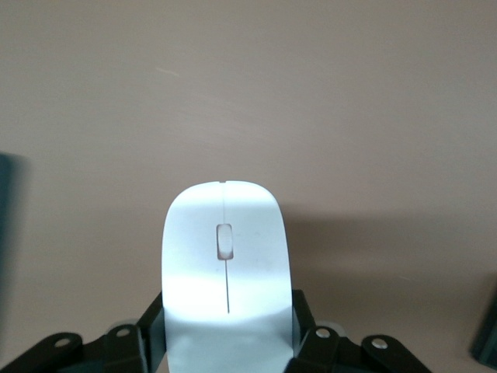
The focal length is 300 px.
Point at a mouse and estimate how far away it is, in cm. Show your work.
Pixel: (227, 283)
Edge pixels: (162, 279), (290, 275)
Size in the image = √((290 - 162)² + (279 - 275)²) = 128 px
Real size ≈ 5.7 cm
Distance = focal length · real size / size in the image = 300 · 5.7 / 128 = 13.4 cm
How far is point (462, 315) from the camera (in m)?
0.264
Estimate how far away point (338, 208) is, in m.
0.265
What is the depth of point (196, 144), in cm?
26.9
